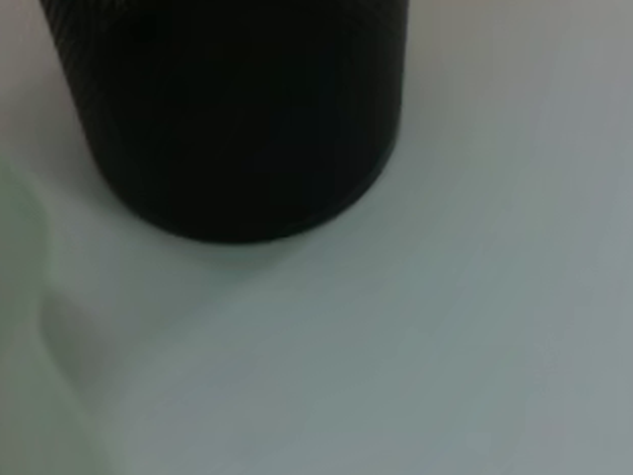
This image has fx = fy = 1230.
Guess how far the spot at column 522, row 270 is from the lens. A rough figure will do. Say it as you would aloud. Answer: Twenty-nine centimetres
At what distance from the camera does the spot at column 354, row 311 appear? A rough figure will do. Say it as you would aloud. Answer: Twenty-eight centimetres
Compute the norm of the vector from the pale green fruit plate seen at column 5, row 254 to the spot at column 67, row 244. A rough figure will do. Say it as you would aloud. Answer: Five centimetres
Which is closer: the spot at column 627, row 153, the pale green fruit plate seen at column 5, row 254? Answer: The pale green fruit plate seen at column 5, row 254
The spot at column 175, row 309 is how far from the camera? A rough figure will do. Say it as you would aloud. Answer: Twenty-eight centimetres
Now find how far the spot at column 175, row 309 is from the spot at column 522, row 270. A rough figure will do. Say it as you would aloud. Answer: Eight centimetres
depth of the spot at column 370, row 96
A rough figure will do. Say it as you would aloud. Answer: Twenty-seven centimetres
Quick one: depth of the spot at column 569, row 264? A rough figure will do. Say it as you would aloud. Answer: Twenty-nine centimetres
